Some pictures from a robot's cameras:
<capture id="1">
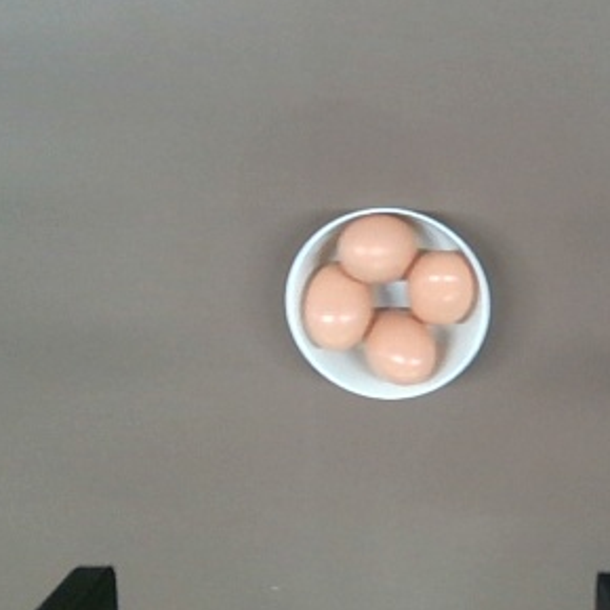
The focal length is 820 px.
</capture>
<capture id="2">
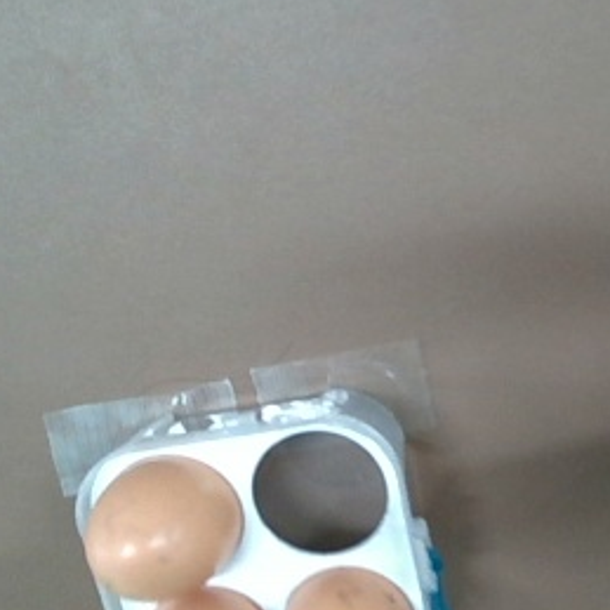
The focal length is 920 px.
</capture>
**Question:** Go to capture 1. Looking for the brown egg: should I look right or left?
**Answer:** Right

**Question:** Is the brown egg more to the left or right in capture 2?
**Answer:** Left

